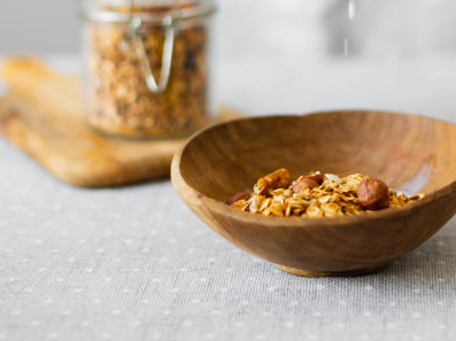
Which is at less depth: the wooden bowl or point (361, 30)? -> wooden bowl
Camera distance of the wooden cutting board (millimetres)? A rough figure will do. Digits only. -> 1014
Tell me the distance from the viewpoint to point (345, 133). Answer in millimetres. A rough figure will do. Digits only. -> 919
I'd like the distance from the camera to point (192, 44). Answer in millimetres. A rough figure will do. Digits only. -> 1022
What's the range from the camera to point (186, 18) (millimetres)? A rough figure will do. Digits only. -> 1015
